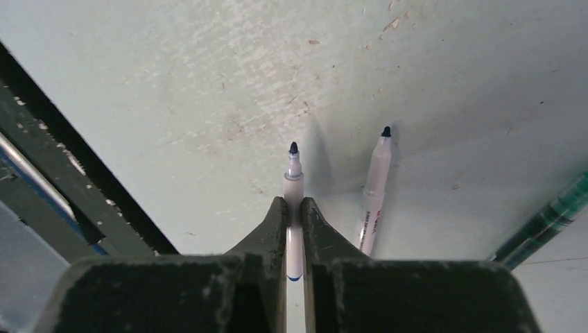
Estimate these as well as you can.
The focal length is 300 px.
The dark green pen sits 108 millimetres from the gripper's fingertips.
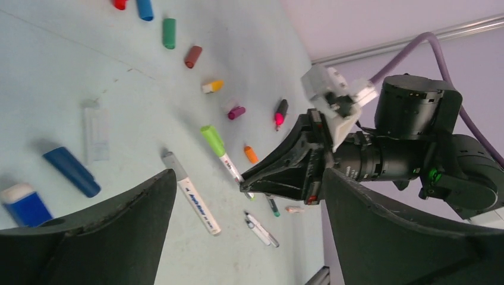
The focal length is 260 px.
The green cap @ (208, 132) sits 126 millimetres from the gripper's fingertips.
